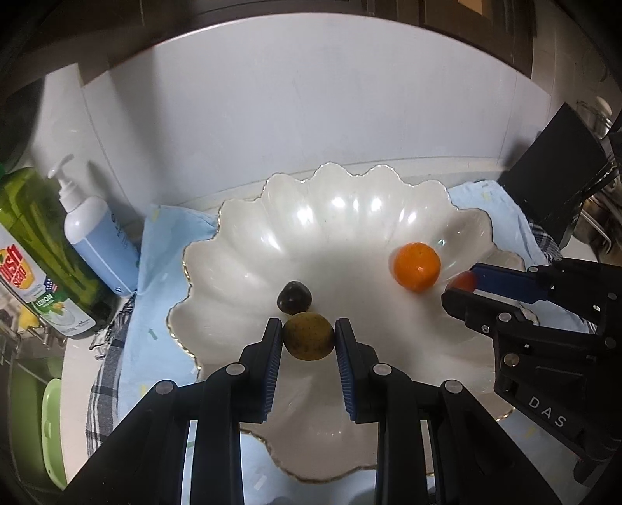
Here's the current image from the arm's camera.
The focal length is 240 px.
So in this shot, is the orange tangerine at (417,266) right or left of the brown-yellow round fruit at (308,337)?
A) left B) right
B
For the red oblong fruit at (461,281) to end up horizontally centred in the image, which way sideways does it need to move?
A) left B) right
A
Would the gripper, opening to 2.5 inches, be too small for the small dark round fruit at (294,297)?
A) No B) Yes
A
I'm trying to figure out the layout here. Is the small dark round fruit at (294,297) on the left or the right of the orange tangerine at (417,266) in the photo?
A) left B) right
A
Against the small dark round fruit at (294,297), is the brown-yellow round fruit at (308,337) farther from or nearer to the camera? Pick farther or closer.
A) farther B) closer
B
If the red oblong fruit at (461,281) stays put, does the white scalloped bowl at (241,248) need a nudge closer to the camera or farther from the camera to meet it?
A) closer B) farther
A
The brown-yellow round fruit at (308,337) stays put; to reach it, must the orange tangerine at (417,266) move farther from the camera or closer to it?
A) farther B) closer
B
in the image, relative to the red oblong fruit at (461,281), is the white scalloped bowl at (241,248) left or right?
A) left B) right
A
